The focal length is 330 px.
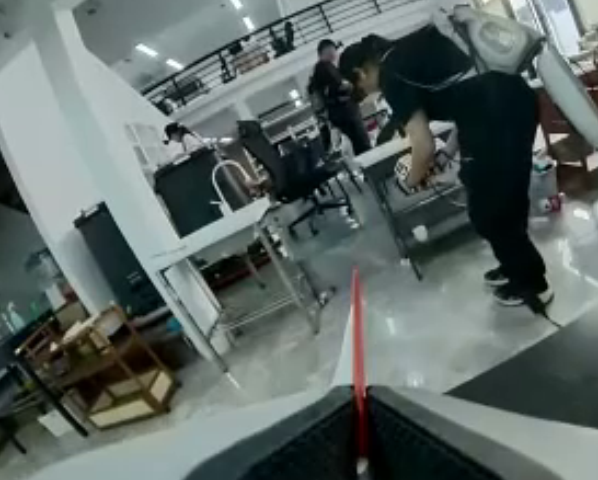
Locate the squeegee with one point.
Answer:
(355, 340)

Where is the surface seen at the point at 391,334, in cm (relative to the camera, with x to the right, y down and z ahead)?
(46.9, 49.5, 164.2)

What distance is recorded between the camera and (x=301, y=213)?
3315 mm

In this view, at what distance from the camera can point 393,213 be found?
1964 millimetres

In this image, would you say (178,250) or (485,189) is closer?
(485,189)

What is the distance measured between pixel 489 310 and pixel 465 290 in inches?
9.28

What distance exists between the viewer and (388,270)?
2.244 metres

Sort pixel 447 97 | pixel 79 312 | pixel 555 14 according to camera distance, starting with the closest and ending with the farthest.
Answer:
pixel 447 97 → pixel 79 312 → pixel 555 14

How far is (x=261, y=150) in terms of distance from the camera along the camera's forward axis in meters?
2.870

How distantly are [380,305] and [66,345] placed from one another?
6.384 ft

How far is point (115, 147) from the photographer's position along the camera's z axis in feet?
6.652

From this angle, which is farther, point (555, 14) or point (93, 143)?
point (555, 14)

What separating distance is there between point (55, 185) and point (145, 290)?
1213 mm

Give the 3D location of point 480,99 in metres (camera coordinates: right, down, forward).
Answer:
(0.625, -0.496, 0.994)

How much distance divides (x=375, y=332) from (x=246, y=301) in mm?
984

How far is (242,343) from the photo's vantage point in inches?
91.71

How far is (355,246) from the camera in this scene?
2.297m

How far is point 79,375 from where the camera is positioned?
6.518 feet
